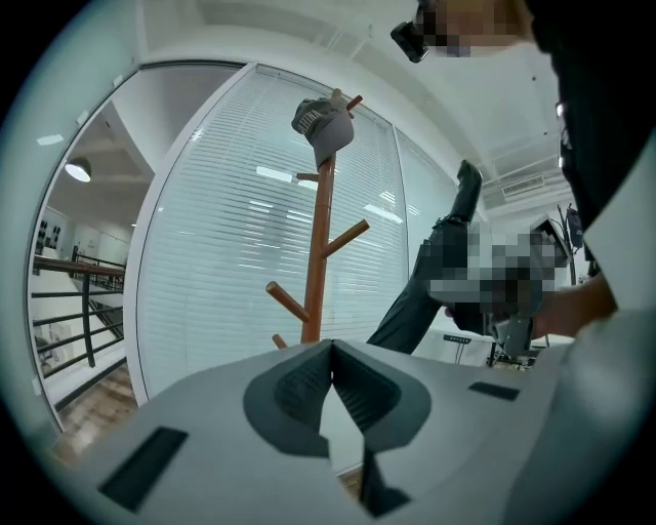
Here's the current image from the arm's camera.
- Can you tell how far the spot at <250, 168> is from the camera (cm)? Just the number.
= 46.4
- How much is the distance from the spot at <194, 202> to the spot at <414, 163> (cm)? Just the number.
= 136.7
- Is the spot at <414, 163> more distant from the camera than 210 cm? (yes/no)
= No.
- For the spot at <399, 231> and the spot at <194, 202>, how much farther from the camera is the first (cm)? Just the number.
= 37.5
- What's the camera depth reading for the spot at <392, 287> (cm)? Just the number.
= 67.4
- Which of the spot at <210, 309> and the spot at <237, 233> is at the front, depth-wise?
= spot at <210, 309>
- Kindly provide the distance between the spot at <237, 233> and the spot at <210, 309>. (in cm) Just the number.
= 23.7
